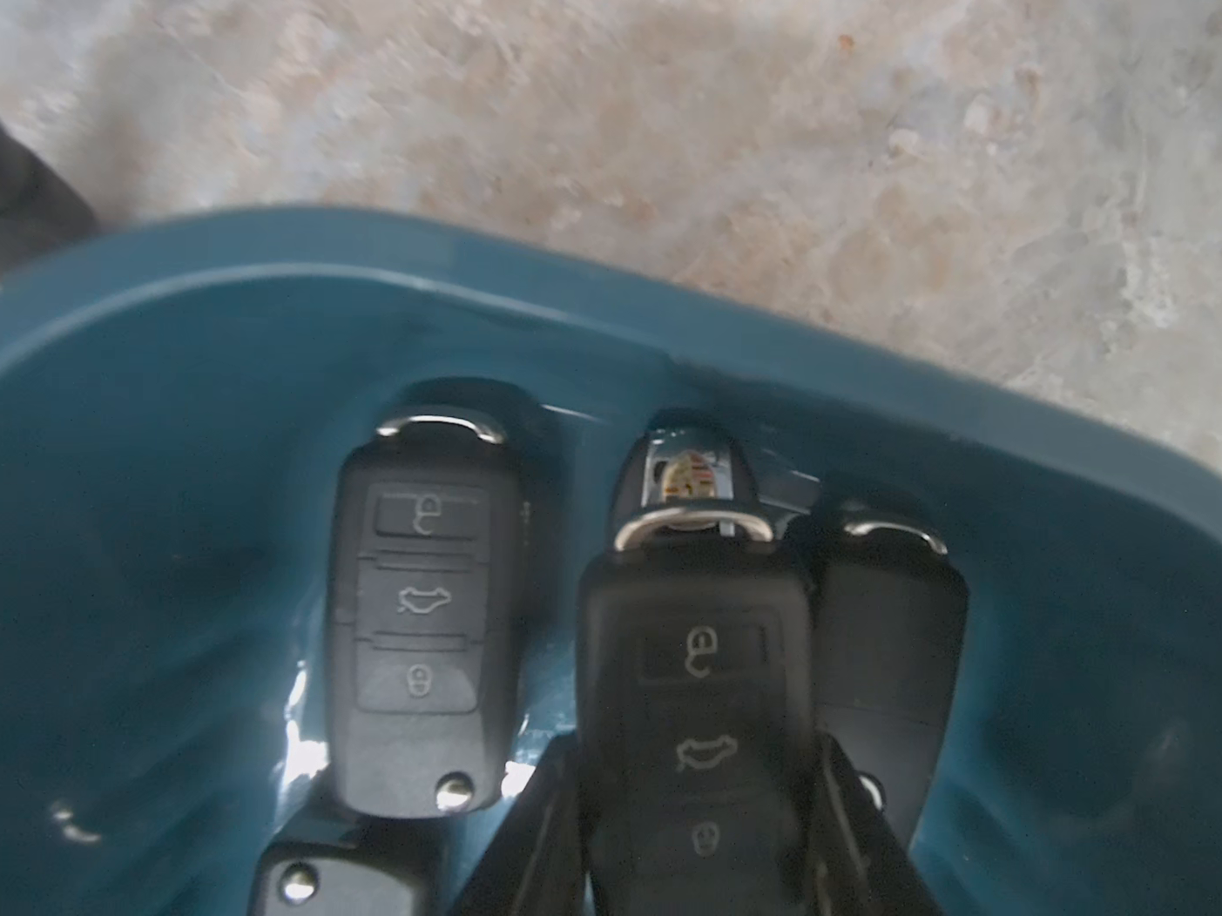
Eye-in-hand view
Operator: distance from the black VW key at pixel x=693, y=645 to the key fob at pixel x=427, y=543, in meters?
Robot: 0.050 m.
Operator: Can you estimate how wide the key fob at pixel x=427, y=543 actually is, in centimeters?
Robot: 3.1 cm.
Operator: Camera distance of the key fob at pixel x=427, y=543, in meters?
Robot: 0.101 m.
